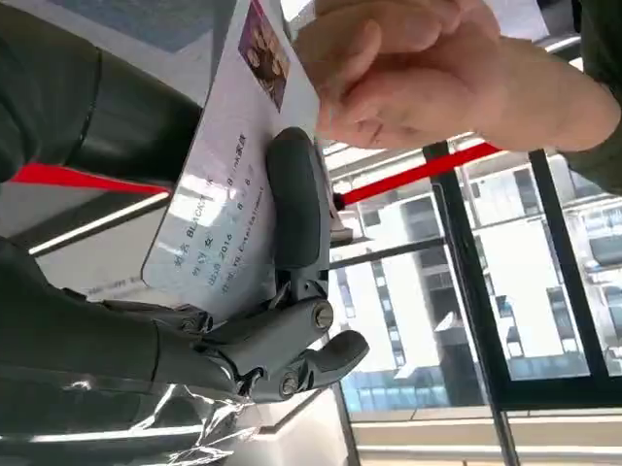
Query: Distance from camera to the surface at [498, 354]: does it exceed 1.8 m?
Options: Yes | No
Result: Yes
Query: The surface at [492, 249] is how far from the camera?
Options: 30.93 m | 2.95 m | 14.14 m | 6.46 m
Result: 2.95 m
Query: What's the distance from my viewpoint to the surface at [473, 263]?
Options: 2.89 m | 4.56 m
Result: 2.89 m
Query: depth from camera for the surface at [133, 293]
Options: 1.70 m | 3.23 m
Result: 3.23 m
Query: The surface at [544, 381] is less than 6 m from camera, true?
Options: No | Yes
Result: Yes
